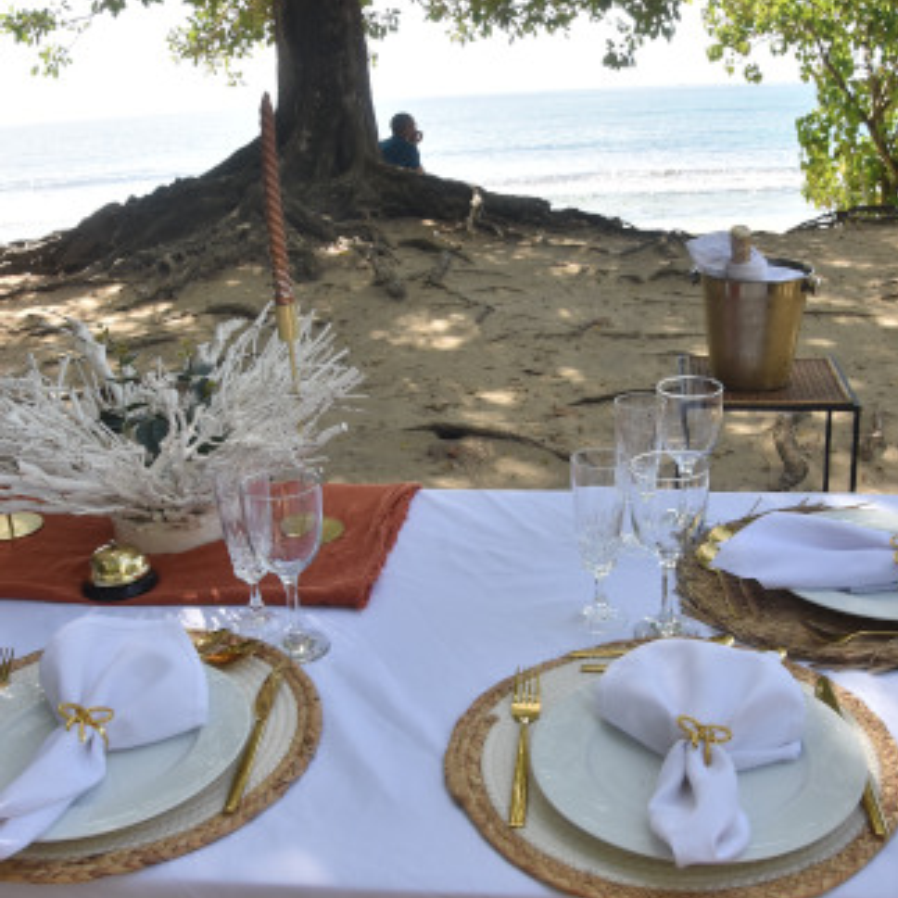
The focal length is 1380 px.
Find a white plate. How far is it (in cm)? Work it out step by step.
Pixel: (629, 779)
Edges: (532, 765), (860, 793)
Apparent size = sqrt((860 - 532)^2 + (793 - 765)^2) = 329 px
Real size ≈ 26.9 cm
Depth = focal length * real size / apparent size = 1380 * 26.9 / 329 = 112.8 cm
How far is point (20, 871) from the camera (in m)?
1.074
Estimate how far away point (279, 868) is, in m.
1.075
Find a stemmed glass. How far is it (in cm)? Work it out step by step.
Pixel: (287, 546)
Edges: (276, 471), (307, 663)
Apparent size = sqrt((307 - 276)^2 + (663 - 471)^2) = 194 px
Real size ≈ 18.5 cm
Depth = focal length * real size / apparent size = 1380 * 18.5 / 194 = 131.6 cm
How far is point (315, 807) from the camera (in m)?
1.141
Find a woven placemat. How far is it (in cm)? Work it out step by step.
Pixel: (646, 874)
Edges: (451, 790), (874, 852)
Apparent size = sqrt((874 - 451)^2 + (852 - 790)^2) = 428 px
Real size ≈ 33.1 cm
Depth = focal length * real size / apparent size = 1380 * 33.1 / 428 = 106.7 cm
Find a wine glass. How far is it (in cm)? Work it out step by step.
Pixel: (668, 521)
Edges: (660, 635), (671, 454)
Apparent size = sqrt((671 - 660)^2 + (635 - 454)^2) = 181 px
Real size ≈ 17.6 cm
Depth = focal length * real size / apparent size = 1380 * 17.6 / 181 = 134.2 cm
